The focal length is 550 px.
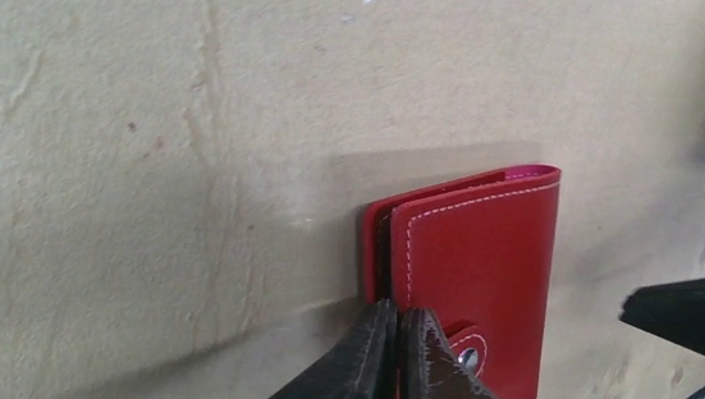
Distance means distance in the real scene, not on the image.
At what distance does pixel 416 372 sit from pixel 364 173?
0.074 metres

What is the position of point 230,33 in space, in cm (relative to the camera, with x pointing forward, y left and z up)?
(13.0, 2.6, 3.7)

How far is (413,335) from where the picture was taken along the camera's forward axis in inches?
4.51

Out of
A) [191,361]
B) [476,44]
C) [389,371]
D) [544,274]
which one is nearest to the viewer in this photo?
[389,371]

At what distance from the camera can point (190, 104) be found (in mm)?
129

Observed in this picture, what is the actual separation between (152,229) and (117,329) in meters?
0.025

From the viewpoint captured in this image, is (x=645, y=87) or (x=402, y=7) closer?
(x=402, y=7)

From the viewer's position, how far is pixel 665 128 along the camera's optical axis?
229mm

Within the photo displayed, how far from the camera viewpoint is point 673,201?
0.248 meters

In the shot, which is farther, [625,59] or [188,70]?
[625,59]

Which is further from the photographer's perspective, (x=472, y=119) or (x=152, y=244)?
(x=472, y=119)

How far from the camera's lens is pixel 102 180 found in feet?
0.408

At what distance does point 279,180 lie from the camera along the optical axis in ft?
0.472

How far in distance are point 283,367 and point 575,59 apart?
142 mm

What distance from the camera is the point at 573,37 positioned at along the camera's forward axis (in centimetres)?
18.6

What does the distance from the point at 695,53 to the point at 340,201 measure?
0.183m

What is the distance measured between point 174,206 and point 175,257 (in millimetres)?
13

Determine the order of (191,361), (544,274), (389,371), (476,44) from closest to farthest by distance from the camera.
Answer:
1. (389,371)
2. (191,361)
3. (476,44)
4. (544,274)

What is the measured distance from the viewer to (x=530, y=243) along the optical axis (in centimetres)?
17.8

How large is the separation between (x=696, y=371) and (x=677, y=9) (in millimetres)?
231

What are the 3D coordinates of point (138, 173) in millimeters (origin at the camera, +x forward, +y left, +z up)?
(127, 46, 5)

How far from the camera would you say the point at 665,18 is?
210 millimetres

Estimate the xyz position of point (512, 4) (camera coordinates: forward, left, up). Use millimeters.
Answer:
(169, -50, 61)
